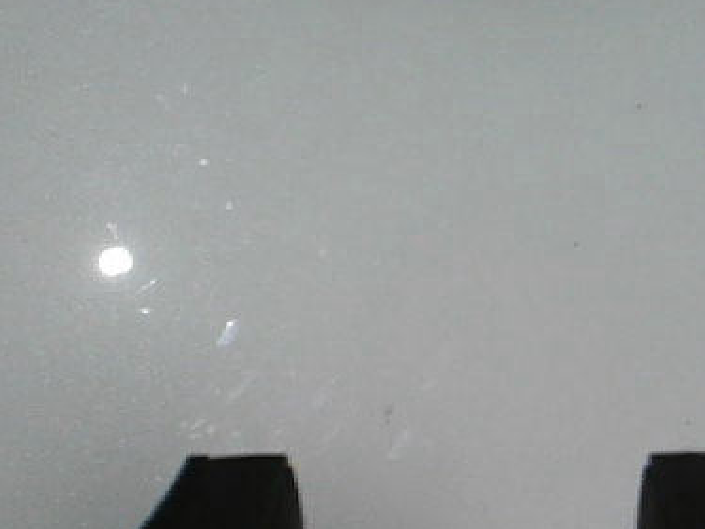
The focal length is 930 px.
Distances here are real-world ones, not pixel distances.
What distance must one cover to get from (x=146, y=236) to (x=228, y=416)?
7.9cm

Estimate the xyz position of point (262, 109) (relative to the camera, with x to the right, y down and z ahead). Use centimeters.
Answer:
(-3.7, -6.4, 39.2)

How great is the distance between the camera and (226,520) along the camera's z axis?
0.322ft

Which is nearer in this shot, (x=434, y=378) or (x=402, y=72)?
(x=434, y=378)

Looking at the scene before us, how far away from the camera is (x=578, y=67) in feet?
1.37

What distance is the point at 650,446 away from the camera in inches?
12.61

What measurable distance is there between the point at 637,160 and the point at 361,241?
12.8 cm

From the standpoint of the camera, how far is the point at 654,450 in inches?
12.48

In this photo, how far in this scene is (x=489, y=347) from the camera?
33.8 centimetres

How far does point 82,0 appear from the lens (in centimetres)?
41.8

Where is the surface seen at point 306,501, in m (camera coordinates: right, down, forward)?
(-0.015, 0.077, 0.305)

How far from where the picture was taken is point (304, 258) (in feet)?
1.16

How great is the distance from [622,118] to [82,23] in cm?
23.4

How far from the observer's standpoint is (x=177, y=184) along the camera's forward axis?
36.9cm

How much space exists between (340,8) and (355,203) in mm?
108

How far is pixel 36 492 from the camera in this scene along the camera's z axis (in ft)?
0.99

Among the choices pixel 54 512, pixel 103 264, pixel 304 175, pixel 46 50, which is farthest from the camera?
pixel 46 50

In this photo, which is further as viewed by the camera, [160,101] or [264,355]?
[160,101]

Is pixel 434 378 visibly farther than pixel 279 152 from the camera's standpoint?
No

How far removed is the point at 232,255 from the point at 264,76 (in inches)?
3.55

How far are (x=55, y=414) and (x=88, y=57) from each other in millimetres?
159

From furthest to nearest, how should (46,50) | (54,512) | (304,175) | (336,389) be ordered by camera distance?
(46,50), (304,175), (336,389), (54,512)

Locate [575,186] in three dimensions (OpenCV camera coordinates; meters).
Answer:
(0.092, -0.032, 0.381)
